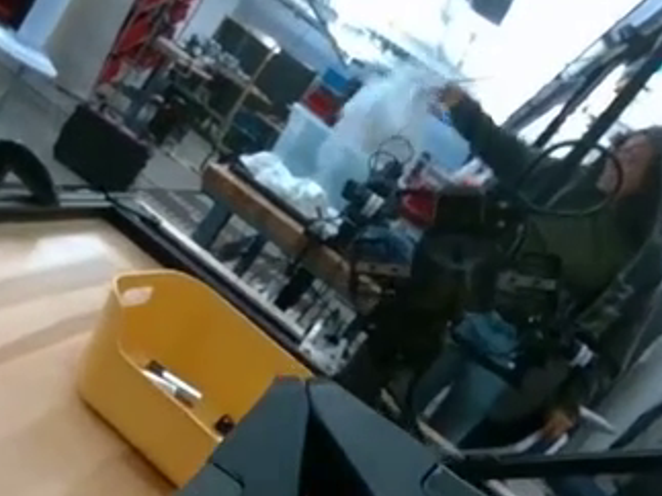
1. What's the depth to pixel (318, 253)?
181.9 cm
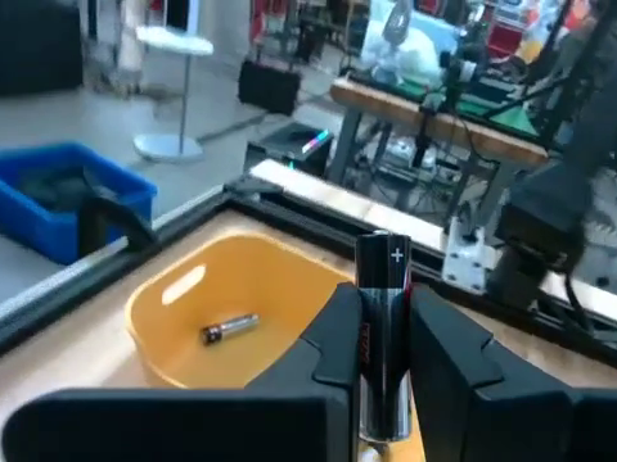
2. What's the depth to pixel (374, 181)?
230.9 cm
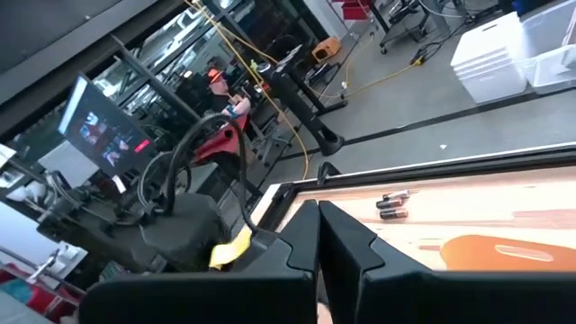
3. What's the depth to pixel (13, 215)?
219.2 cm
